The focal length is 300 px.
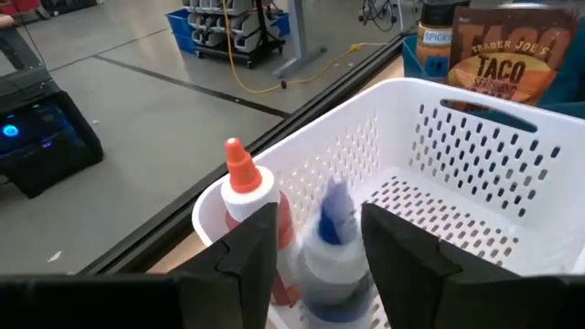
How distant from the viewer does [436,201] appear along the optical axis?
0.789 ft

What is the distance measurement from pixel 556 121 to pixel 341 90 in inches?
9.61

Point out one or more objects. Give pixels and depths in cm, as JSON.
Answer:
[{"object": "basket", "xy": [475, 147], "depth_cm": 21.7}]

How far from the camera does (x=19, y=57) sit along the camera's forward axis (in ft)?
5.84

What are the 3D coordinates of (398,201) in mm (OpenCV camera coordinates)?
(86, 29, 245)

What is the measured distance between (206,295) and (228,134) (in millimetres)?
1971

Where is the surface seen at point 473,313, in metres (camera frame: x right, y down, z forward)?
(0.030, 0.025, 0.050)

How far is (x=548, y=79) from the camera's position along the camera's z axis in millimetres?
221

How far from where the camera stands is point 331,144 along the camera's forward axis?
0.23 m

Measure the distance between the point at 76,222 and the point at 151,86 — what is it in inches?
63.92

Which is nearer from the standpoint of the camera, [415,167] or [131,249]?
[131,249]

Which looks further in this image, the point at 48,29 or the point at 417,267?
the point at 48,29

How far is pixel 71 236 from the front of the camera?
56.33 inches

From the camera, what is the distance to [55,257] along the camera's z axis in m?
1.34

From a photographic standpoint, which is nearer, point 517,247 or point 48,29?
point 517,247

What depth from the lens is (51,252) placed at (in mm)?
1365

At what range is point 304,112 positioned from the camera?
35.5 centimetres

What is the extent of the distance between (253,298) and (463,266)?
47 millimetres
